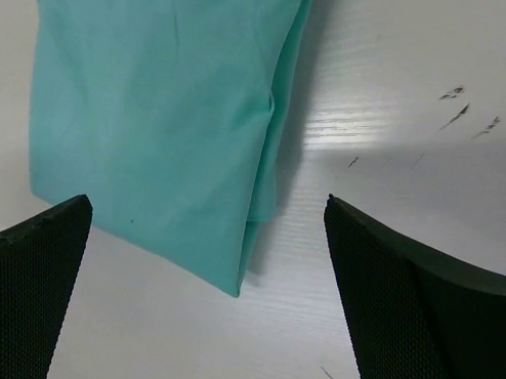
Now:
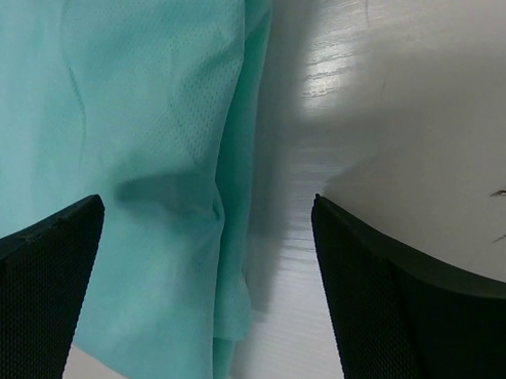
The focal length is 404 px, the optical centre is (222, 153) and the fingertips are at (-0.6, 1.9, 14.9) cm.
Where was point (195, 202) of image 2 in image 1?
[257, 96]
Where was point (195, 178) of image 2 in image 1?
[259, 81]
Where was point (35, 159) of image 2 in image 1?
[128, 82]
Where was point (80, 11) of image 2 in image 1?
out of view
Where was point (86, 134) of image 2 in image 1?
[178, 58]
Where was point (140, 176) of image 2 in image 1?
[220, 83]
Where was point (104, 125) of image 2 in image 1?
[195, 50]
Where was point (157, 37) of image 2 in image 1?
out of view
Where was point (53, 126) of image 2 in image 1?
[151, 55]
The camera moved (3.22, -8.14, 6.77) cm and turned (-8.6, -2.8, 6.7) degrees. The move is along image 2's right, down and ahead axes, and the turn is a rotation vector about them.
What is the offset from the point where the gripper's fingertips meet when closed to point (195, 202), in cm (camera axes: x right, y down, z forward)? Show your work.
Match in image 1: (257, 96)
Lens distortion: small
Without the rotation = (257, 96) rotated by (8.6, 2.8, -6.7) degrees = (268, 27)
Shift in y = 27 − 202 = -175 px
Pixels from centre = 27 − 153 = -126 px
Depth = (focal length × move down − pixels from centre × move ahead) / shift = (404 × (-8.14) − (-126) × 6.77) / (-175) = (-3288.56 − (-853.02)) / (-175) = -2435.54 / (-175) = 13.9 cm
Right of the camera = (x − centre x) × depth / focal length = (195 − 222) × 13.9 / 404 = -0.9 cm
Down from the camera = (y − centre y) × depth / focal length = (202 − 153) × 13.9 / 404 = 1.7 cm
From the fingertips = (right, down, depth) − fingertips = (-0.9, 1.7, 13.9) − (-0.6, 1.9, 14.9) = (-0.3, -0.2, -1.0) cm
If I closed now, would that point be between the fingertips? yes
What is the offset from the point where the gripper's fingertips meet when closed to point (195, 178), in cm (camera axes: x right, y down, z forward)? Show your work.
Match in image 1: (259, 81)
Lens distortion: small
Without the rotation = (259, 81) rotated by (8.6, 2.8, -6.7) degrees = (268, 11)
Shift in y = 11 − 178 = -167 px
Pixels from centre = 11 − 153 = -142 px
Depth = (focal length × move down − pixels from centre × move ahead) / shift = (404 × (-8.14) − (-142) × 6.77) / (-167) = (-3288.56 − (-961.34)) / (-167) = -2327.22 / (-167) = 13.9 cm
Right of the camera = (x − centre x) × depth / focal length = (195 − 222) × 13.9 / 404 = -0.9 cm
Down from the camera = (y − centre y) × depth / focal length = (178 − 153) × 13.9 / 404 = 0.9 cm
From the fingertips = (right, down, depth) − fingertips = (-0.9, 0.9, 13.9) − (-0.6, 1.9, 14.9) = (-0.3, -1.0, -1.0) cm
If I closed now, would that point be between the fingertips? maybe
